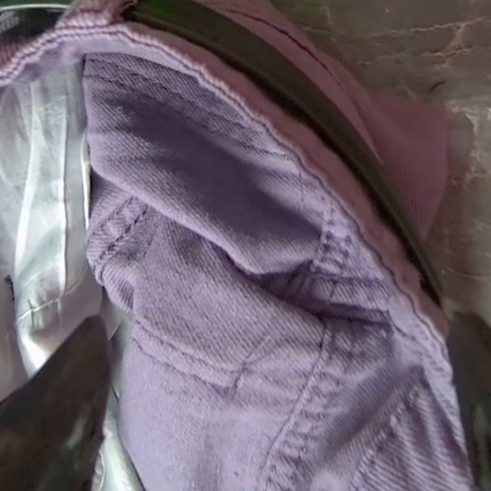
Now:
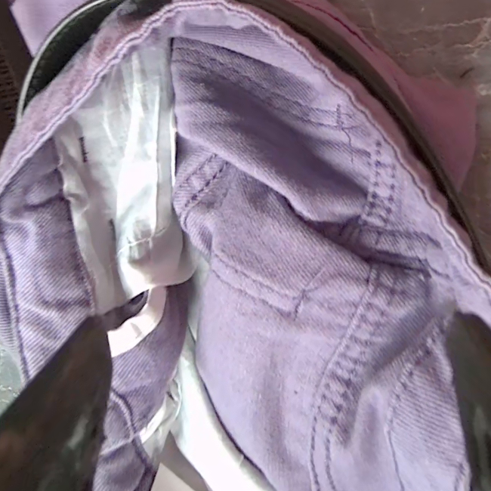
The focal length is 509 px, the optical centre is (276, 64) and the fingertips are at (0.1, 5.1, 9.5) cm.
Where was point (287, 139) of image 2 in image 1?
[225, 171]
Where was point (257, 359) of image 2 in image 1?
[188, 445]
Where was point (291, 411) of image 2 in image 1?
out of view
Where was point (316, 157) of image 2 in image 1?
[261, 192]
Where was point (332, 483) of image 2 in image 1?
out of view
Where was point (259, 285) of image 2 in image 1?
[190, 358]
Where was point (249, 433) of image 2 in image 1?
out of view
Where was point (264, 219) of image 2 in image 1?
[196, 275]
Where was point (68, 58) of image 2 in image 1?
out of view
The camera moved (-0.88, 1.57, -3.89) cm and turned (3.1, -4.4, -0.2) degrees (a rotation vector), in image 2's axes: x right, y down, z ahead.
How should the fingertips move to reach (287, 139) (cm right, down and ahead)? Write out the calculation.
Match in image 1: (225, 171)
Lens distortion: small
With the camera's turn undone = (225, 171) rotated by (-3.1, 4.4, 0.2) degrees = (263, 199)
Parallax in y = 199 - 139 = 60 px
Pixels from centre = 199 - 64 = 135 px
Depth = (focal length * move down - pixels from centre * move ahead) / parallax = (509 * 1.57 - 135 * (-3.89)) / 60 = (799.13 - (-525.15)) / 60 = 1324.28 / 60 = 22.1 cm
Right of the camera ≈ 0.5 cm
Down from the camera ≈ 3.0 cm
Offset = (right, down, depth) - fingertips = (0.5, 3.0, 22.1) - (0.1, 5.1, 9.5) = (0.4, -2.1, 12.6) cm
Is that point where the fingertips would close? no
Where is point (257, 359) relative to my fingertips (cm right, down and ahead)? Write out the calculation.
Match in image 1: (188, 445)
Lens distortion: small
With the camera's turn undone = (188, 445) rotated by (-3.1, 4.4, 0.2) degrees = (223, 485)
Parallax in y = 485 - 359 = 126 px
Pixels from centre = 485 - 64 = 421 px
Depth = (focal length * move down - pixels from centre * move ahead) / parallax = (509 * 1.57 - 421 * (-3.89)) / 126 = (799.13 - (-1637.69)) / 126 = 2436.82 / 126 = 19.3 cm
Right of the camera ≈ -0.8 cm
Down from the camera ≈ 10.4 cm
Offset = (right, down, depth) - fingertips = (-0.8, 10.4, 19.3) - (0.1, 5.1, 9.5) = (-0.9, 5.3, 9.8) cm
Is that point where the fingertips would close? no
